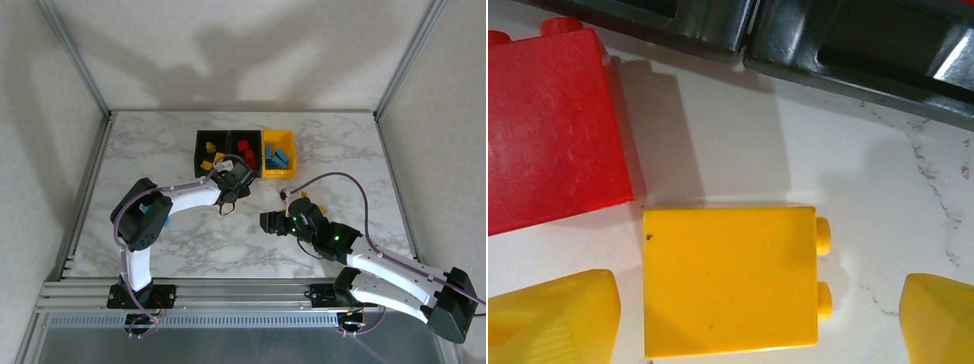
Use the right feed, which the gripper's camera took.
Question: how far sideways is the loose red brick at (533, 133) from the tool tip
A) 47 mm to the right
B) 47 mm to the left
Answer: B

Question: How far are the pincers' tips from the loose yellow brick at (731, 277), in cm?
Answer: 1.0 cm

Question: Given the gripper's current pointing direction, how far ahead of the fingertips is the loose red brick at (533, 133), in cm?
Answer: 0.7 cm

